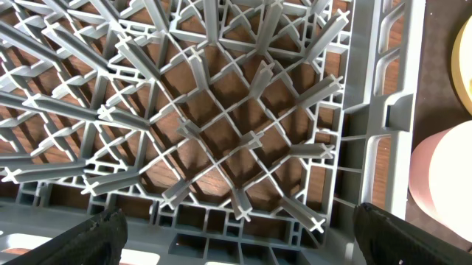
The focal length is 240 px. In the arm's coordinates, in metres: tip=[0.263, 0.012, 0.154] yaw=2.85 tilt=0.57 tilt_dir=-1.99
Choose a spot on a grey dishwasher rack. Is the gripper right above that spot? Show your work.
Grey dishwasher rack: pixel (220, 110)
Where the gripper would land: (224, 181)
Offset right in the picture ≈ -0.005 m
Offset up in the picture ≈ 0.077 m
Picture right, in the arm's axes = (cos(yaw), sin(yaw)) = (cos(2.85), sin(2.85)) = (-0.958, 0.287)
Picture up, in the arm's axes = (-sin(yaw), cos(yaw)) = (-0.287, -0.958)
Move = offset right × picture right + offset up × picture up = -0.005 × (-0.958, 0.287) + 0.077 × (-0.287, -0.958) = (-0.017, -0.075) m
Goal = tip + move = (0.263, 0.012) + (-0.017, -0.075) = (0.246, -0.063) m
Distance to move = √((-0.017)² + (-0.075)²) = 0.077 m
Lined up (within 0.02 m)? 0.077 ≥ 0.02, so no
